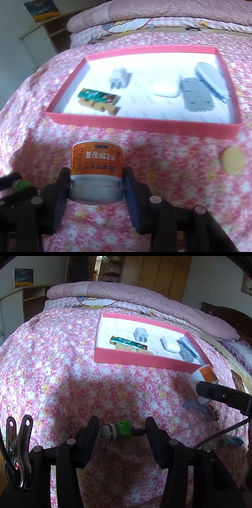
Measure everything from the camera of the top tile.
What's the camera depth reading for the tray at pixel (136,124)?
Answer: 18.6 centimeters
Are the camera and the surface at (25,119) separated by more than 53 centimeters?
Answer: no
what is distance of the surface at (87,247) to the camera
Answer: 12.3 centimeters
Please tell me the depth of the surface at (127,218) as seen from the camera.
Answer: 13.8 centimeters
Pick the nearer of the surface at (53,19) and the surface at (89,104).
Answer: the surface at (89,104)
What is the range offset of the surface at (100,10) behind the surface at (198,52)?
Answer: 42.6 centimeters
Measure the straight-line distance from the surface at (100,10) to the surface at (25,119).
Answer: 73.7 centimeters
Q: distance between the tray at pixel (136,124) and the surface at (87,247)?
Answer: 15.4 centimeters
